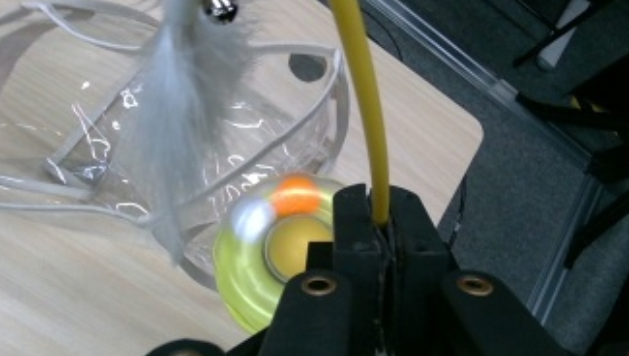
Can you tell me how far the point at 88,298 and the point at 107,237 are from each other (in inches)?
2.49

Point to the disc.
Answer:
[266, 256]

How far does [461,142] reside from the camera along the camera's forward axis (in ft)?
1.824

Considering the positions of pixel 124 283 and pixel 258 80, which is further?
pixel 258 80

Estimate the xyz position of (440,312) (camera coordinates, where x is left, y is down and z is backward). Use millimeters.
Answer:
(-21, 23, -70)

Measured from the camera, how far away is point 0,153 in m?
0.439

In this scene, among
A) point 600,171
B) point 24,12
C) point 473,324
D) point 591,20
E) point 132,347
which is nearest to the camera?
point 473,324

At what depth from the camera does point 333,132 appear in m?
0.516

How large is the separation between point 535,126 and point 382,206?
143.5cm

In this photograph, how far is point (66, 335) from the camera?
413mm

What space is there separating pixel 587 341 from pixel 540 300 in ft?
0.637

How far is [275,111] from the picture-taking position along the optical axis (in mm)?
511

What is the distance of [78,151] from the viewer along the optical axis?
0.453 meters

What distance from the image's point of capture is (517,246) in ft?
3.998

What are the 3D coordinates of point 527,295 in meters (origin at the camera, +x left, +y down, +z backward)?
(-0.625, 0.344, -1.188)

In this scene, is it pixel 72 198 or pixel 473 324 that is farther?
pixel 72 198

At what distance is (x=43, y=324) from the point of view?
0.412 metres

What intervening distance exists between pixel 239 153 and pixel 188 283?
152mm
